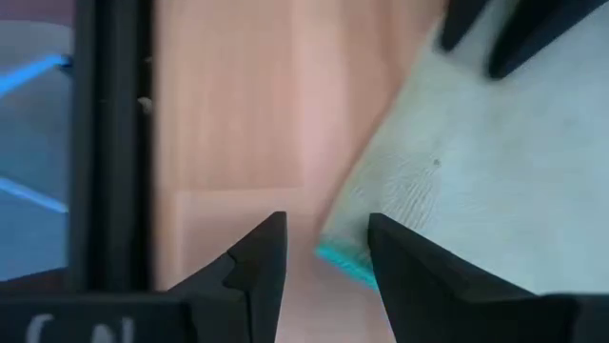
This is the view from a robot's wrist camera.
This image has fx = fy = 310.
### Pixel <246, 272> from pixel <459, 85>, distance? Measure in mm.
around 121 mm

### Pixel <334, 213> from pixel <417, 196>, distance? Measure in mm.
around 35 mm

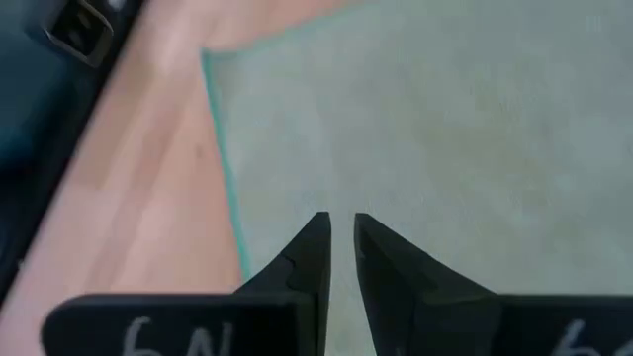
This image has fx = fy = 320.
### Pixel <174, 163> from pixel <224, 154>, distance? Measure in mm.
around 45 mm

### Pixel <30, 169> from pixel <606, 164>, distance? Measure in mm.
around 424 mm

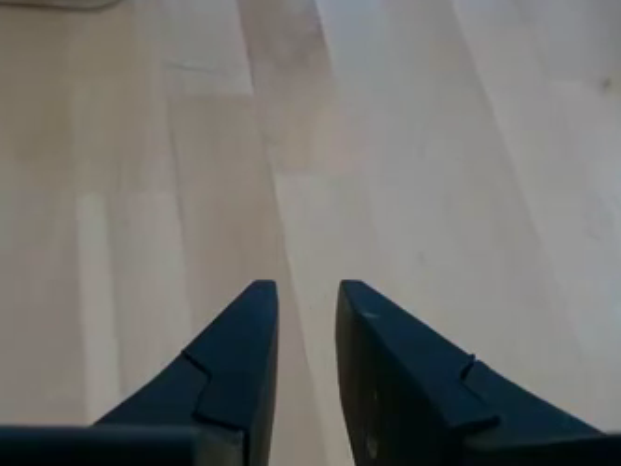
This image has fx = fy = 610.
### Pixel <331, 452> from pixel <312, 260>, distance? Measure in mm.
around 84 mm

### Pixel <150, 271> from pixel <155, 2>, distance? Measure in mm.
around 155 mm

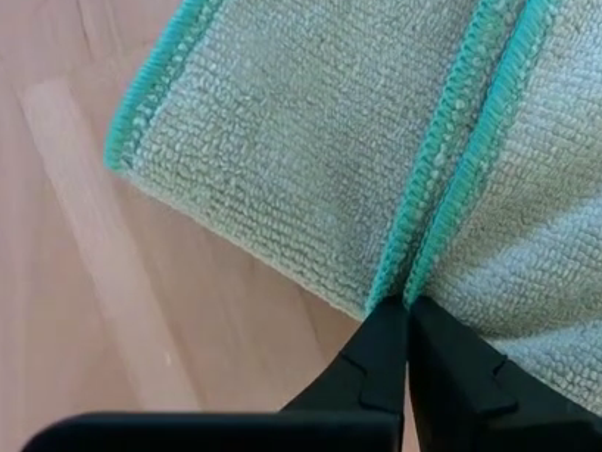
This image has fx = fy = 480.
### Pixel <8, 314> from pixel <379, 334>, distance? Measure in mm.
around 90 mm

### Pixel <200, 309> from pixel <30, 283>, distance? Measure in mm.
around 40 mm

